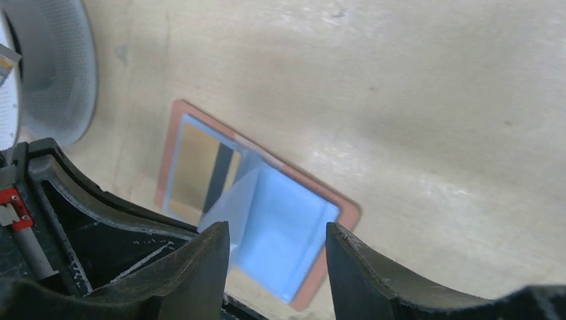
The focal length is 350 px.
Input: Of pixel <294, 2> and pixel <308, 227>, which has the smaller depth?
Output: pixel <294, 2>
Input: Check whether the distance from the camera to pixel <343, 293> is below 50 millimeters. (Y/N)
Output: N
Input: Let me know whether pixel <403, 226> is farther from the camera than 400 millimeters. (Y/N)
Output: N
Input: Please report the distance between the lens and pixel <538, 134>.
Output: around 162 millimeters
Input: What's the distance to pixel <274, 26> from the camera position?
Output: around 213 millimeters
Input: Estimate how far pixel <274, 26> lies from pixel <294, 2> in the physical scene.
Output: around 18 millimeters
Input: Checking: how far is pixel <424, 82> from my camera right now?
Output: around 180 millimeters
